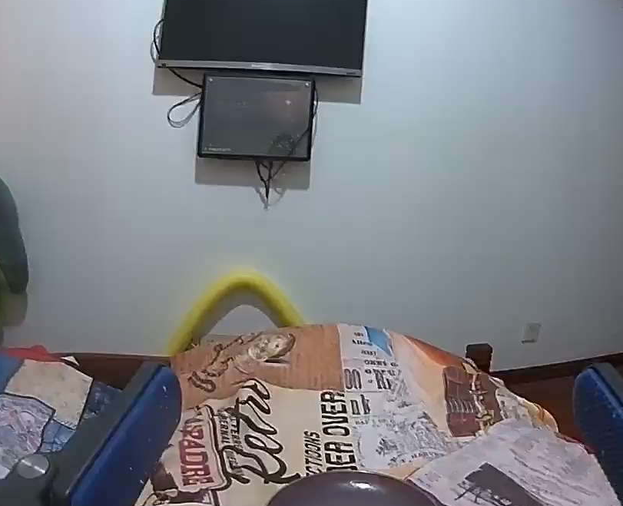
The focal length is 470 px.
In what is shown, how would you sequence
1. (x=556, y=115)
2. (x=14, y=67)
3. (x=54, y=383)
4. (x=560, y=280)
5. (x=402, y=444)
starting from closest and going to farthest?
1. (x=402, y=444)
2. (x=54, y=383)
3. (x=14, y=67)
4. (x=556, y=115)
5. (x=560, y=280)

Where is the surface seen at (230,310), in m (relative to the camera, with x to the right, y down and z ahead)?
(-0.307, 0.215, 1.747)

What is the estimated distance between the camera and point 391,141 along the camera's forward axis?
67.60 inches

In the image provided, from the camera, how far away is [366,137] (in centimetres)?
170.2

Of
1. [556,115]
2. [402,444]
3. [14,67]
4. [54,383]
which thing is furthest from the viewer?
[556,115]

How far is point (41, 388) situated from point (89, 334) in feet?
2.571

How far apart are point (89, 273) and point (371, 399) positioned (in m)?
1.312

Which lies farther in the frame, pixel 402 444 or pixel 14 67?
pixel 14 67

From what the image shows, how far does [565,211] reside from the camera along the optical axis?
6.141ft

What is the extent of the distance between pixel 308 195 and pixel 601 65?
147.9 cm

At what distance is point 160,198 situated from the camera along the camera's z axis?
65.16 inches

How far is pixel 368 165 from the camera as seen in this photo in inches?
67.87

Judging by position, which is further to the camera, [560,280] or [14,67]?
[560,280]

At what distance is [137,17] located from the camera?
1.512m

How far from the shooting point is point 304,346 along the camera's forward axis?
2.971 feet

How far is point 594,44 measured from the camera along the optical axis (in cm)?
172.7

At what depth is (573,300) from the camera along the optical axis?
6.475 feet

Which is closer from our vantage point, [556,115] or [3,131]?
[3,131]

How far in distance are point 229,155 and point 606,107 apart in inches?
66.19

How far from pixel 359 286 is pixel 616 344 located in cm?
147.4

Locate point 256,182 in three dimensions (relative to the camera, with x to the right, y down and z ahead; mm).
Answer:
(-202, -253, 1688)

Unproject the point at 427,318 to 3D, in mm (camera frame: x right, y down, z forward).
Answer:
(470, 270, 1881)

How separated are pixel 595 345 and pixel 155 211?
2133 mm
